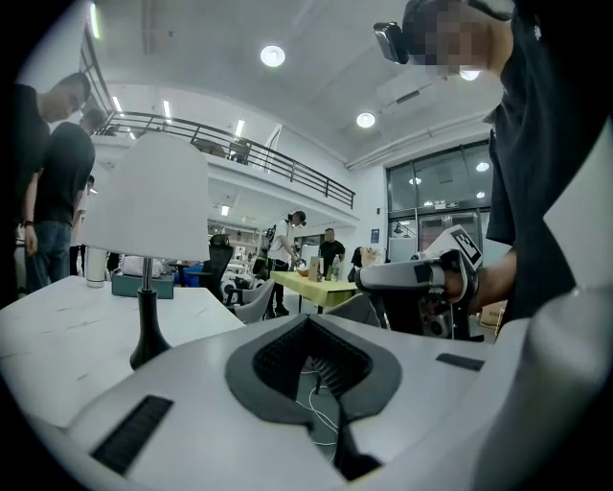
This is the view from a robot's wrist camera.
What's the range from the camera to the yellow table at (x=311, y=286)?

127.1 centimeters

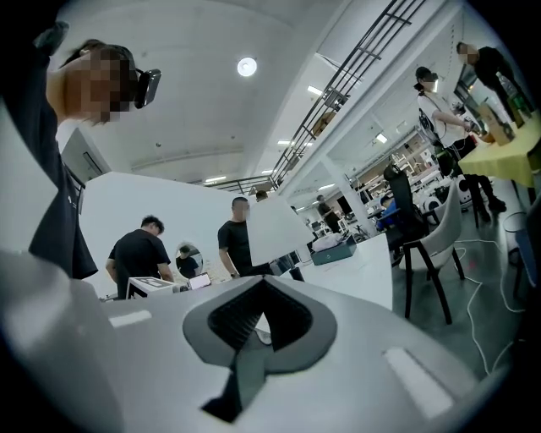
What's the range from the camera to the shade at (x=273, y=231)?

33.1 centimeters

